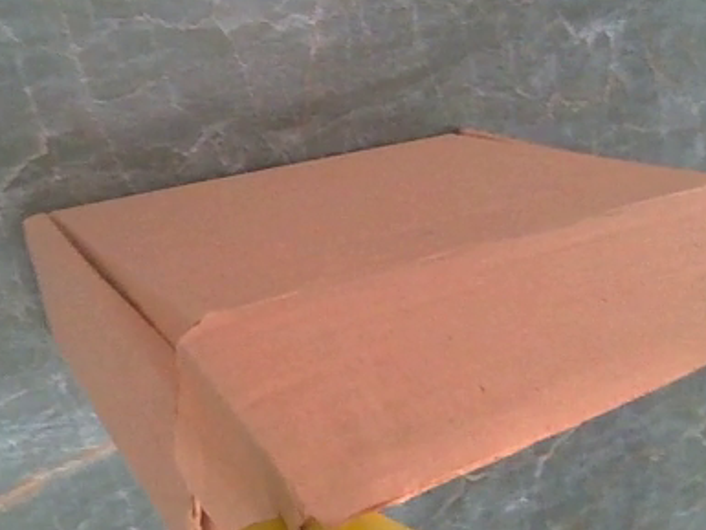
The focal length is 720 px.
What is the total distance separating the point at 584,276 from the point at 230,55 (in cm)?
12.3

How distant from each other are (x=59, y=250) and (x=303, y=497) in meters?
0.108

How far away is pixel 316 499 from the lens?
0.083 meters

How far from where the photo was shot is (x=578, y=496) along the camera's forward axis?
1.216 feet

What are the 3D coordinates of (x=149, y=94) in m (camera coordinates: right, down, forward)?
(-0.057, -0.048, 0.198)

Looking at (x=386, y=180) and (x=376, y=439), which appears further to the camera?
(x=386, y=180)

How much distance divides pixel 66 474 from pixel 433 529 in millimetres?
167

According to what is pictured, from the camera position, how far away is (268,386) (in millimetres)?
100

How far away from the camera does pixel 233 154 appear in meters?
0.217

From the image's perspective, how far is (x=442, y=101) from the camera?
10.03 inches

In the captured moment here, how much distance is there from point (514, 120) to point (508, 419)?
19.2cm

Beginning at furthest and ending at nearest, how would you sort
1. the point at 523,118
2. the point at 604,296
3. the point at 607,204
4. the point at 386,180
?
the point at 523,118
the point at 386,180
the point at 607,204
the point at 604,296

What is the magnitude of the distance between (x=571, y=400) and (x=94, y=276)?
9.4cm

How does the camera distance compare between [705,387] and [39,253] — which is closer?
[39,253]

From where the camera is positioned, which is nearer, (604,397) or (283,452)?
(283,452)

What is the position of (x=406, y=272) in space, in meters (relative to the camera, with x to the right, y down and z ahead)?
(0.009, 0.001, 0.129)

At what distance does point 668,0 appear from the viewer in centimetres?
30.3

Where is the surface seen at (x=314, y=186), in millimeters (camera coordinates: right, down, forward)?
(-10, -21, 193)

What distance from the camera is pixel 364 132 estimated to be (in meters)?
0.240

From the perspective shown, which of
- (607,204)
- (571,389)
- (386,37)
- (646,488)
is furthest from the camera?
(646,488)

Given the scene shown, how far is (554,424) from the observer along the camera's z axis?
0.104 metres

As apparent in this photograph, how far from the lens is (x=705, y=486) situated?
0.439 m

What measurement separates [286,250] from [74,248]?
0.051 meters
